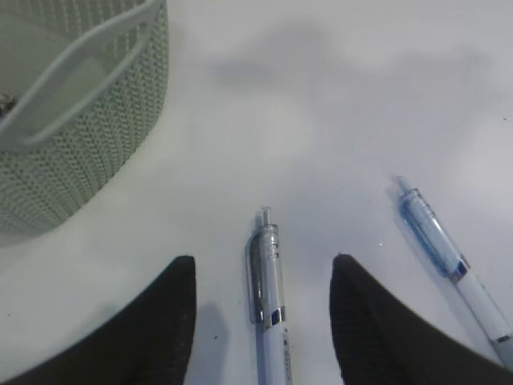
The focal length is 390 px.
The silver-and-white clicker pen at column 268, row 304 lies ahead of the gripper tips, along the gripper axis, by 54 mm.
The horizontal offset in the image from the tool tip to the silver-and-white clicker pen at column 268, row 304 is 3 mm to the right.
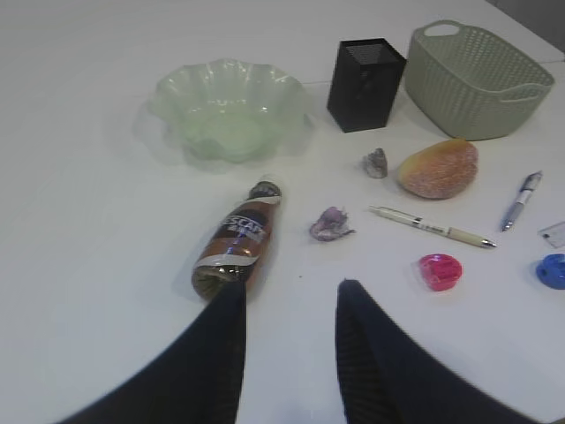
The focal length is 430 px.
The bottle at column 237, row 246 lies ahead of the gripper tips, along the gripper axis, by 259 mm.
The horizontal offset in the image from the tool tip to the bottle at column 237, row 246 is 47 mm to the left.
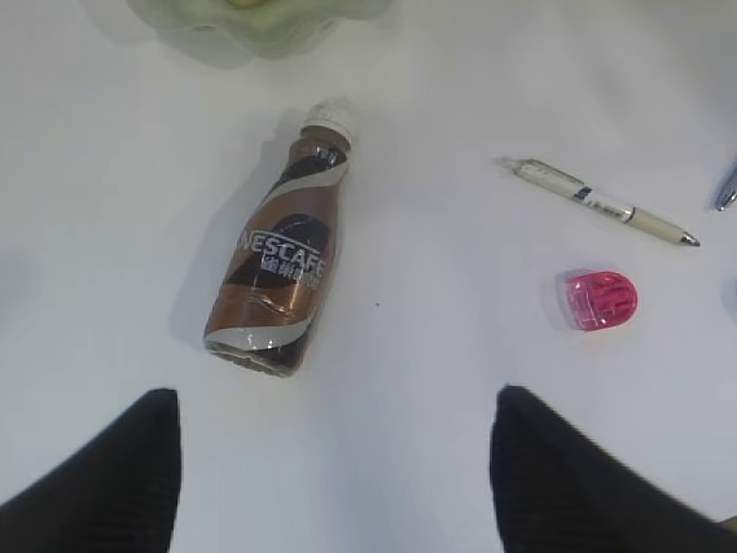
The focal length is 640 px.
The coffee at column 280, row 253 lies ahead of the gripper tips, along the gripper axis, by 227 mm.
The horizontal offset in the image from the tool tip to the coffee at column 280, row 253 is 29 mm to the left.
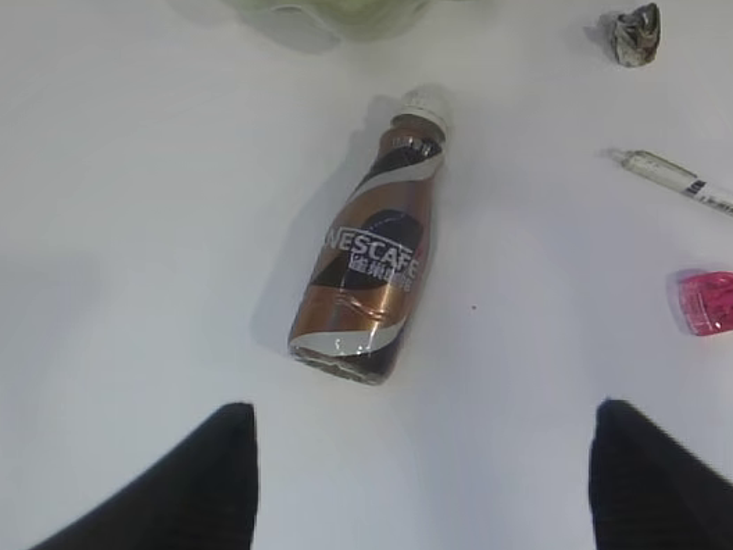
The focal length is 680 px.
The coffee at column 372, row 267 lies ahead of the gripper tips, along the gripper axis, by 223 mm.
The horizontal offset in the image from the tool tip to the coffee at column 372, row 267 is 25 mm to the left.
